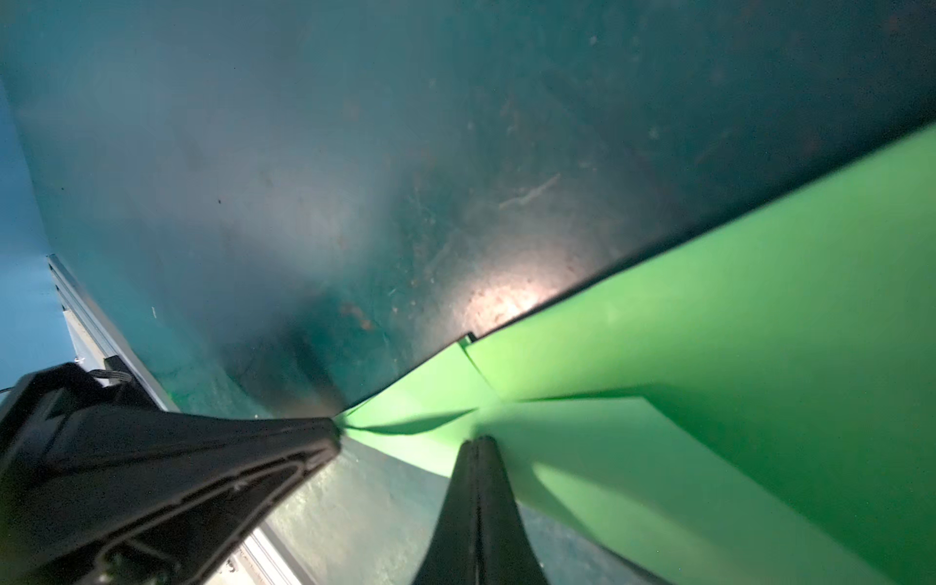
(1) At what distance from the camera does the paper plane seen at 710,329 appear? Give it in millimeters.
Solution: About 59 mm.
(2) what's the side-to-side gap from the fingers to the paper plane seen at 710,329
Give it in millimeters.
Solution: Right by 44 mm.
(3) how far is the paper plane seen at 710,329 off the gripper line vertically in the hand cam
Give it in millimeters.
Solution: Up by 53 mm.
